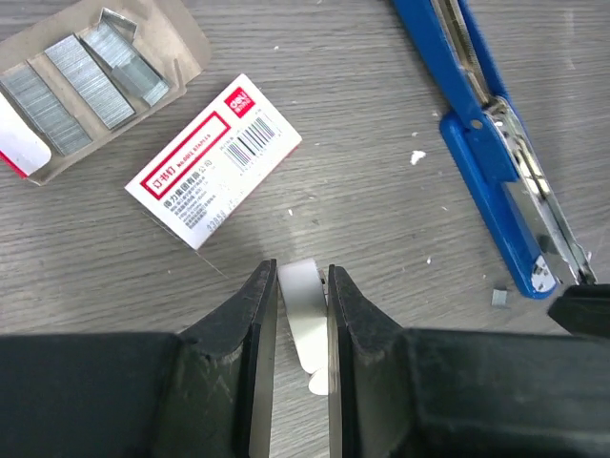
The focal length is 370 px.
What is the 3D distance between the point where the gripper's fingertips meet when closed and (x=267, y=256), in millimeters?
41

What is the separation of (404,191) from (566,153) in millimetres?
143

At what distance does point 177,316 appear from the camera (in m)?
0.173

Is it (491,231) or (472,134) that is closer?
(472,134)

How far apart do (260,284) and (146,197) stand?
64 mm

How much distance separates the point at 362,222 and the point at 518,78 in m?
0.144

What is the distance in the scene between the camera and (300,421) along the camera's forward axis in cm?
20.6

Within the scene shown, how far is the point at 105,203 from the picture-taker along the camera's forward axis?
156 millimetres

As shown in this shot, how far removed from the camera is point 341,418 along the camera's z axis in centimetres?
8.6

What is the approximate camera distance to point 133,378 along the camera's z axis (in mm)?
36

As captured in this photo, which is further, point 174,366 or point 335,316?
point 335,316

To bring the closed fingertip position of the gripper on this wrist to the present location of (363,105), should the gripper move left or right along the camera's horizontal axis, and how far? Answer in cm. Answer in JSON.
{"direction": "right", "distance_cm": 3.3}

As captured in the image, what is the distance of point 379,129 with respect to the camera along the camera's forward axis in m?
0.203

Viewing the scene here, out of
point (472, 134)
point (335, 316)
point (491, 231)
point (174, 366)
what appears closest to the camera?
point (174, 366)

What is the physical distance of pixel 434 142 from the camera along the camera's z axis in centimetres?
21.8

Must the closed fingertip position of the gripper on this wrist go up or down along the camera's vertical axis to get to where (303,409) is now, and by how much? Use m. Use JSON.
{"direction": "down", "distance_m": 0.082}

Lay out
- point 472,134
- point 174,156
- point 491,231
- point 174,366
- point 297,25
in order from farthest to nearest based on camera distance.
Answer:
point 491,231
point 472,134
point 297,25
point 174,156
point 174,366

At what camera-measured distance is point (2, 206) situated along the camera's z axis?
0.143m

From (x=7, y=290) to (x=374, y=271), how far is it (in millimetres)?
171

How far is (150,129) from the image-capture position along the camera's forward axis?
15.9 cm

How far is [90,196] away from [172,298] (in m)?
0.056

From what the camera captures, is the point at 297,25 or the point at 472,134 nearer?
the point at 297,25

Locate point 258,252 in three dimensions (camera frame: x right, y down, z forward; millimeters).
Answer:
(-23, 11, 185)

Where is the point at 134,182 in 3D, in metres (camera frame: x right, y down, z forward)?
(-0.067, -0.019, 0.146)

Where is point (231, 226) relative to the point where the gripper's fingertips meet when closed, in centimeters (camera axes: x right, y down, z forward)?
(-3.3, -1.9, 2.8)

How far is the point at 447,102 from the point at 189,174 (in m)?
0.155

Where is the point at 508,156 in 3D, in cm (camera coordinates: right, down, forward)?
(11.1, -4.1, 20.2)
